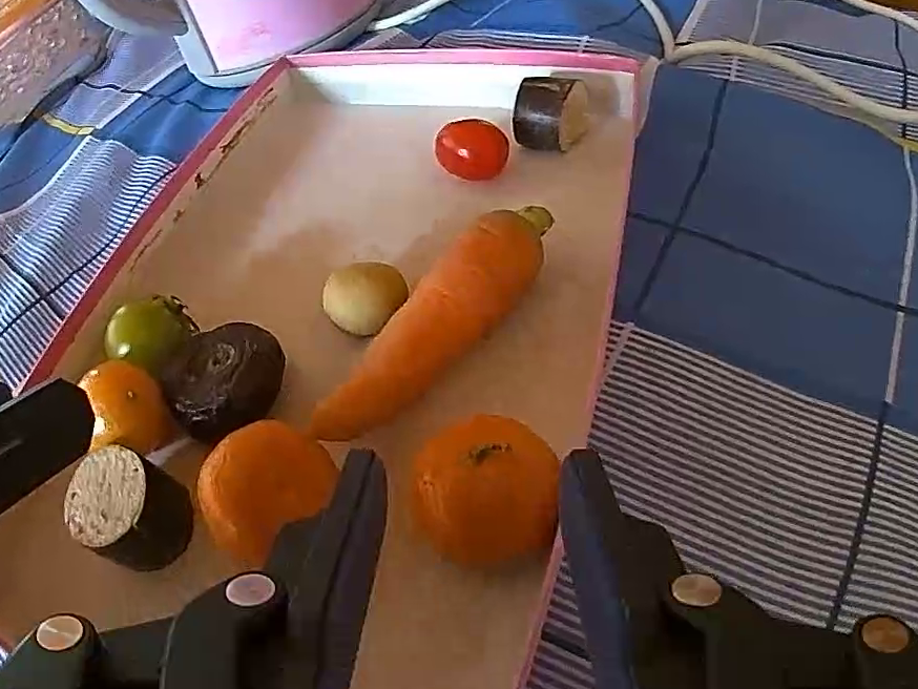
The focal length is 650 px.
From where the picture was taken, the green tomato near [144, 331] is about 203 mm away.
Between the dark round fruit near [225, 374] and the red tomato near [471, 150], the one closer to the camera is the dark round fruit.
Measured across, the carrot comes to 24 mm.
